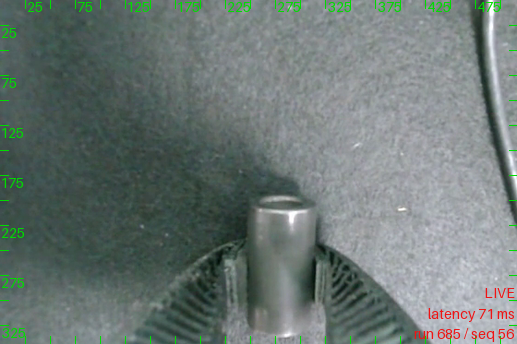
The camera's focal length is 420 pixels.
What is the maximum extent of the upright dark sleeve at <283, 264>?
3.9 centimetres
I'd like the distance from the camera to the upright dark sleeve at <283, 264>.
10.8 centimetres
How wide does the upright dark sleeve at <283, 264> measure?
1.8 centimetres
